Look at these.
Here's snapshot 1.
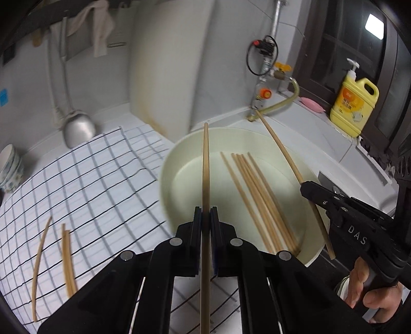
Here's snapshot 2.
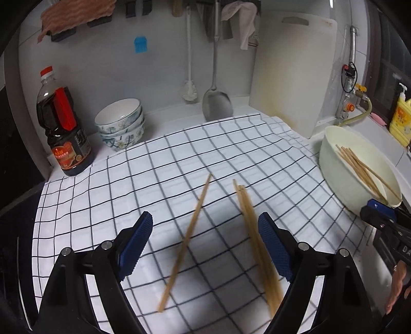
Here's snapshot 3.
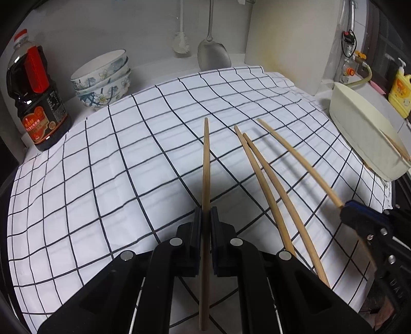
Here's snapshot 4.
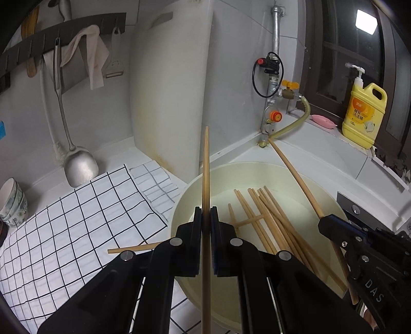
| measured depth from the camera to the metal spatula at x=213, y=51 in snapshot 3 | 291 millimeters |
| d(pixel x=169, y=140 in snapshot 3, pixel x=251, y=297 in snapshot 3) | 184 millimeters |
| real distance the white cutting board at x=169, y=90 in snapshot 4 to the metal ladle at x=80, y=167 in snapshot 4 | 275 millimeters |
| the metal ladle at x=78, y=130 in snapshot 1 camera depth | 292 millimeters |
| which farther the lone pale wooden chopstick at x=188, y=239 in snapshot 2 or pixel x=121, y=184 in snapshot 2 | pixel x=121, y=184 in snapshot 2 |
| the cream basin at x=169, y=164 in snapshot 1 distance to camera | 250 millimeters |
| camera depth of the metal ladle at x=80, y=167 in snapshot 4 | 290 millimeters |
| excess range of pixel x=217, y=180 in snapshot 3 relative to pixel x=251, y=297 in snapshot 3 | 118 millimeters |
